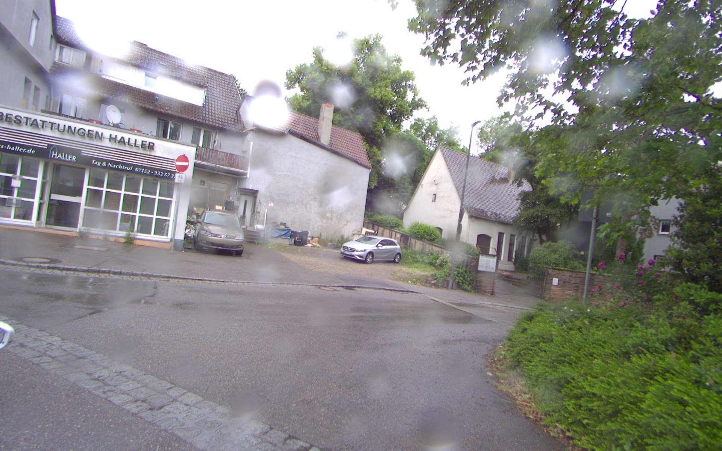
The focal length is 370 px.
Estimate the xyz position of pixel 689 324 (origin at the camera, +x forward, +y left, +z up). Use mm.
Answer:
(3693, -3253, -847)

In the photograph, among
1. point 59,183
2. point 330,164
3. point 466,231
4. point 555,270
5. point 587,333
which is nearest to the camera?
point 587,333

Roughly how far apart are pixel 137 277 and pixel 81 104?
1823 centimetres

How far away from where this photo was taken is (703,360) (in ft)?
10.6

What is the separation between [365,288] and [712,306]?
1019cm

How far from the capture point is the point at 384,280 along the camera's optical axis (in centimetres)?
1620

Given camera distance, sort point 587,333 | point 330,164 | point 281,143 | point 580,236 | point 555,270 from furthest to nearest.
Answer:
point 580,236 > point 330,164 > point 281,143 > point 555,270 > point 587,333

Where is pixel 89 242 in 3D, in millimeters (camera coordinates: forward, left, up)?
(11722, 8638, -205)

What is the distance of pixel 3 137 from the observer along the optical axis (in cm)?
1196

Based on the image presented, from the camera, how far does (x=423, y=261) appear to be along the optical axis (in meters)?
21.9

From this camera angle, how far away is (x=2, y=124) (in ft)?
38.7

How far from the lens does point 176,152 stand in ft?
44.9

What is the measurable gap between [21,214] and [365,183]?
2034 centimetres

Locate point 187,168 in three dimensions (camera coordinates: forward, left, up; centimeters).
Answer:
(1231, 582, 214)

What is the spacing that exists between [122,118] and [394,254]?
57.9ft

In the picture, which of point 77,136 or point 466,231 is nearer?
point 77,136

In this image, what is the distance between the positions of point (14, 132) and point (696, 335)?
1726cm

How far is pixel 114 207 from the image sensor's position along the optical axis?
13277mm

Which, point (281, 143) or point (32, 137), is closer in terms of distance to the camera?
point (32, 137)

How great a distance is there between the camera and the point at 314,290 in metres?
10.6

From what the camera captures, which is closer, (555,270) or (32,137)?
(32,137)

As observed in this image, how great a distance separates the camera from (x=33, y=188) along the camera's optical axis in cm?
1242

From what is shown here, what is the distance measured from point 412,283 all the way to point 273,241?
966 centimetres
